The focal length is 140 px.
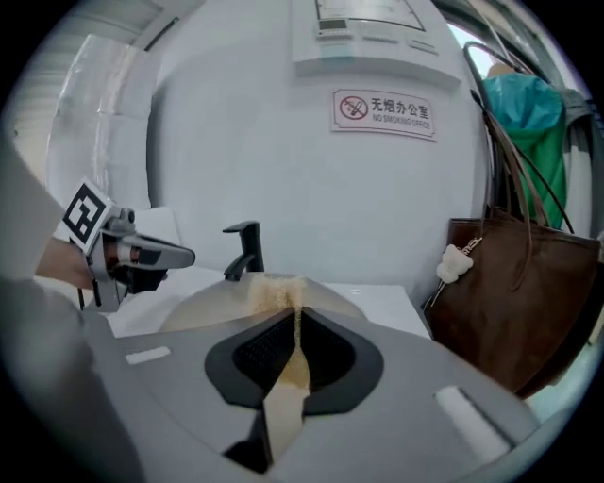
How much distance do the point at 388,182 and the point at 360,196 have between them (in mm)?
73

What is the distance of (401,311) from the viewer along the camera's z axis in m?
0.24

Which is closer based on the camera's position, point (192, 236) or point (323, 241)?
point (323, 241)

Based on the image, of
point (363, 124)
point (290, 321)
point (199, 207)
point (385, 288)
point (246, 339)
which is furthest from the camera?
point (199, 207)

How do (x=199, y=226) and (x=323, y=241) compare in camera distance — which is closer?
(x=323, y=241)

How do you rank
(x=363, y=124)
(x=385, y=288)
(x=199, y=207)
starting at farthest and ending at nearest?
(x=199, y=207) > (x=385, y=288) > (x=363, y=124)

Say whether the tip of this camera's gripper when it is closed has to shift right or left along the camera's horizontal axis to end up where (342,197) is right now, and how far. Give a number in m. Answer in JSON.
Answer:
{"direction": "right", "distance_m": 0.101}

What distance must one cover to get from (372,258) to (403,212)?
0.13 m

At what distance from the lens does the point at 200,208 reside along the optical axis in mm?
399

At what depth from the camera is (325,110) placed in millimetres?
260

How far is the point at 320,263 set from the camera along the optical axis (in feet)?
1.21

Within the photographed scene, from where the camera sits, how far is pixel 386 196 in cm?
28.7

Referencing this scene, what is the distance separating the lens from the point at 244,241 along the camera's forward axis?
269 millimetres

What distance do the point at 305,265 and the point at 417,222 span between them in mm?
303

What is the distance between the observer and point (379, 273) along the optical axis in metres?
0.34

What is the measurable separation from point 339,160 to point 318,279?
11.98 inches

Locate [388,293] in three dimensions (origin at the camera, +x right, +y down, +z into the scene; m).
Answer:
(0.207, 0.128, 0.295)

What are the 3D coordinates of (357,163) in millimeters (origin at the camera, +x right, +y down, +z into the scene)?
(125, -168, 282)

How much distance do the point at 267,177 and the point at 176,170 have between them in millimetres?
368

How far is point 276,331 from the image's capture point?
0.264 ft

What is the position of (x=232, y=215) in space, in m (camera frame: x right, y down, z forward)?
(-0.195, -0.069, 0.384)

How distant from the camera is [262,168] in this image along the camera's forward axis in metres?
0.33

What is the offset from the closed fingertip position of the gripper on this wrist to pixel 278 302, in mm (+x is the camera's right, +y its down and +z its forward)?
(-12, 2, 13)

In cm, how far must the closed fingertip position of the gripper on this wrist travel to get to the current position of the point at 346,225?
26.3

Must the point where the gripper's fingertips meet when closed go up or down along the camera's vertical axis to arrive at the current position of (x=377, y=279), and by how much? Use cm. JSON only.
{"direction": "down", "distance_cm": 5.3}

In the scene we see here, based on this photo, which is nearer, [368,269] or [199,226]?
[368,269]

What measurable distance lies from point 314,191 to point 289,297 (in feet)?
0.87
